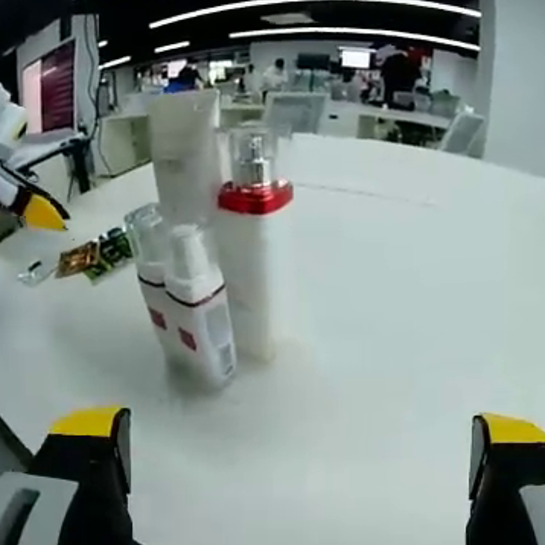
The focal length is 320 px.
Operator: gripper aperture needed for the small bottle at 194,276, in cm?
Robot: 3.3
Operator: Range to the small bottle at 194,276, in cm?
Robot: 16.2
